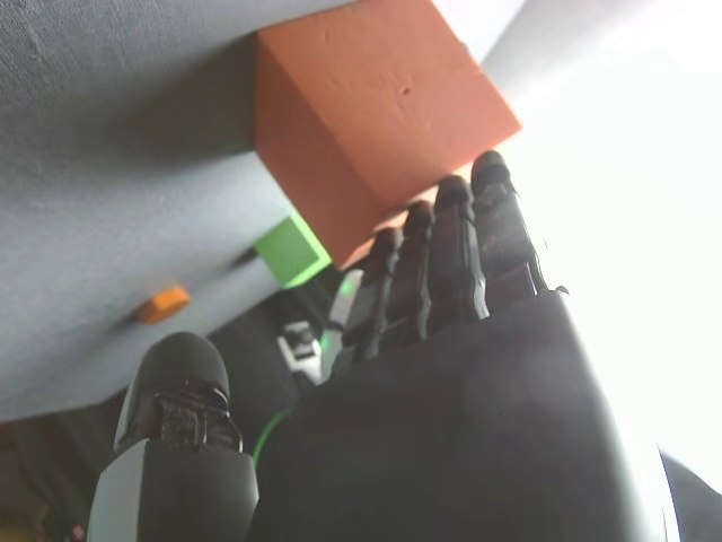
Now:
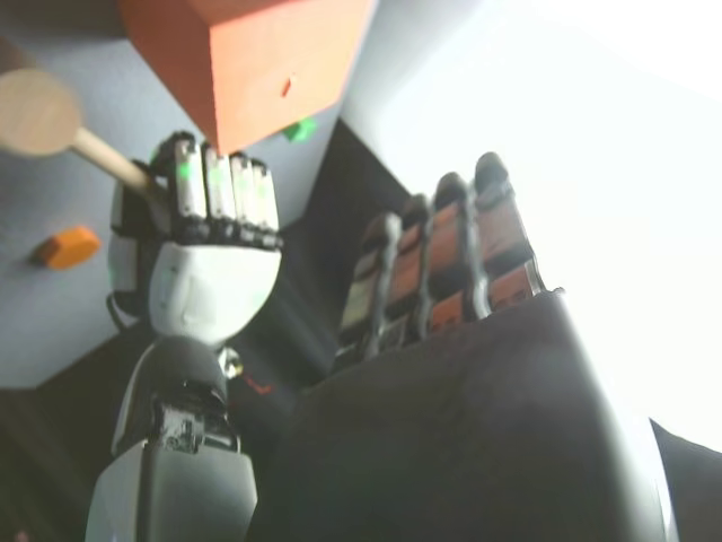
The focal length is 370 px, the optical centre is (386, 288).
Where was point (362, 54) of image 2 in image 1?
hidden
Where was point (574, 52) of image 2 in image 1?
[665, 121]
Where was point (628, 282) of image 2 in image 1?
[693, 345]
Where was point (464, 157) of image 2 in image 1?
[530, 204]
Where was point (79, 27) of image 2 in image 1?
[219, 150]
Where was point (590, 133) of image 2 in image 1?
[671, 199]
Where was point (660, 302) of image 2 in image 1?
out of view
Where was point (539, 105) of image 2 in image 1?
[619, 166]
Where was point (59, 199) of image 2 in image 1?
[165, 272]
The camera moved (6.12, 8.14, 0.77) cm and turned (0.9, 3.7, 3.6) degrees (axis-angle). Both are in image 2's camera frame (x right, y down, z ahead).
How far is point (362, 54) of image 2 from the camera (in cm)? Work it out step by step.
Match in image 1: hidden, so can't triangulate
Depth ≈ 62.2 cm
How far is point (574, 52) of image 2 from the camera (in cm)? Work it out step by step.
Match in image 1: (665, 121)
Lens distortion: small
Without the rotation = (665, 121) rotated by (-0.9, -3.7, -3.6) degrees = (617, 119)
Disparity in y = 119 - 52 = 67 px
Pixels from centre = 119 - 288 = -169 px
Depth = (focal length * move down - pixels from centre * move ahead) / disparity = (370 * 8.14 - (-169) * 0.77) / 67 = (3011.8 - (-130.13)) / 67 = 3141.93 / 67 = 46.9 cm
